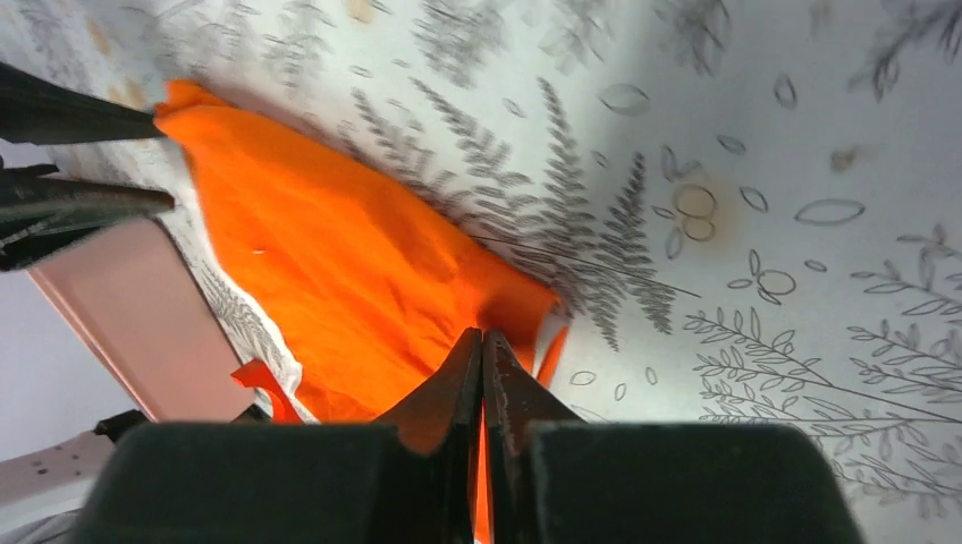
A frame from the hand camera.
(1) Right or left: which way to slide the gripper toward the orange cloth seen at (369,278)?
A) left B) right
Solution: A
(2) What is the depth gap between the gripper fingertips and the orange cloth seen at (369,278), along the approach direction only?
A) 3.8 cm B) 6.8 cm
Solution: A
